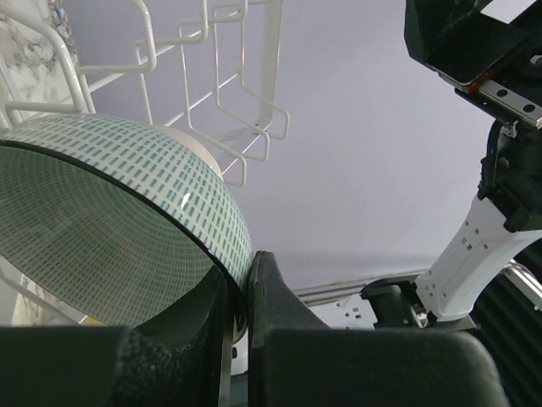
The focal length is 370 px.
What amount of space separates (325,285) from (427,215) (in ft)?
0.95

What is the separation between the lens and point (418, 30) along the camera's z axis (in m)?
0.25

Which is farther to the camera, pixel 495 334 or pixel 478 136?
pixel 495 334

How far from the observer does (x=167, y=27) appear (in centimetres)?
52.4

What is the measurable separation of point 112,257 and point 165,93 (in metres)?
0.46

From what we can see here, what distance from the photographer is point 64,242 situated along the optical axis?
0.16 metres

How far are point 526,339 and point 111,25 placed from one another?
9.768 feet

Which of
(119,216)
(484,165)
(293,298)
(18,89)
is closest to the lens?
(293,298)

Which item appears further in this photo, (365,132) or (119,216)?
(365,132)

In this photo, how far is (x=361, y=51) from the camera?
1.956 feet

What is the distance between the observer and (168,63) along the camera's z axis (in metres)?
0.55

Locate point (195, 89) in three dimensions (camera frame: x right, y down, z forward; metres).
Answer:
(-0.117, -0.177, 0.582)

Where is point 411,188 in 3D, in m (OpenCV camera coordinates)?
(0.291, -0.031, 0.783)

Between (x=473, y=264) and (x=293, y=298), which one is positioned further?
(x=473, y=264)

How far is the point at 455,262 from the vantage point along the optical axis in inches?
17.52

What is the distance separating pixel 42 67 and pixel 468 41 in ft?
1.20

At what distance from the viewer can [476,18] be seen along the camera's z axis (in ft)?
0.87

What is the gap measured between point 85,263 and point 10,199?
0.04 metres

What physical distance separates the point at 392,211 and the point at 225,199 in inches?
29.50

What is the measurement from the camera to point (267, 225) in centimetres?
77.0

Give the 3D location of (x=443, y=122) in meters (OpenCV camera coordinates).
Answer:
(0.320, -0.150, 0.699)

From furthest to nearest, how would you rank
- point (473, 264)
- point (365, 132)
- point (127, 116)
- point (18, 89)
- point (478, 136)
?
point (478, 136), point (365, 132), point (127, 116), point (473, 264), point (18, 89)

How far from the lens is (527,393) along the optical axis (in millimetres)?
2519
